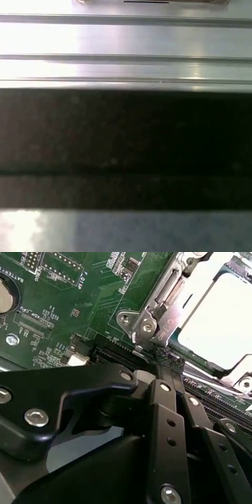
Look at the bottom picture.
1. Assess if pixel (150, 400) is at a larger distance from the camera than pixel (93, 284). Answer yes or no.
no
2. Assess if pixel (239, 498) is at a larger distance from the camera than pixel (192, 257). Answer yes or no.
no
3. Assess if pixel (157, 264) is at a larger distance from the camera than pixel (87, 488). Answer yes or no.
yes
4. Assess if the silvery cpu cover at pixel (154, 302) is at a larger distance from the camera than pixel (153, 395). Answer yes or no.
yes
